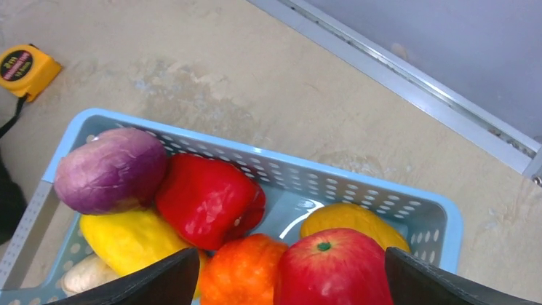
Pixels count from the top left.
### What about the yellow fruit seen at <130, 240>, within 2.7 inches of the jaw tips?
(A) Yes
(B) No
B

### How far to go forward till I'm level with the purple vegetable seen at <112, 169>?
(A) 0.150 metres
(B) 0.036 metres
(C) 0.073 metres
C

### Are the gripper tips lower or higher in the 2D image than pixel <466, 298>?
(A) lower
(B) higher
B

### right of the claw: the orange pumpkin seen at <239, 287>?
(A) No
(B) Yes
A

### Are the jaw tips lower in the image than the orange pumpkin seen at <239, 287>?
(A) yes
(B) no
B

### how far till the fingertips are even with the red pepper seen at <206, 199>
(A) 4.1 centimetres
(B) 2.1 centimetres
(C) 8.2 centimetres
C

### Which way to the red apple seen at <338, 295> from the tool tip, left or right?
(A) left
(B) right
B

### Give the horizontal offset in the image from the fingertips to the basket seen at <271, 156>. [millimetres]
Left: 13 millimetres.

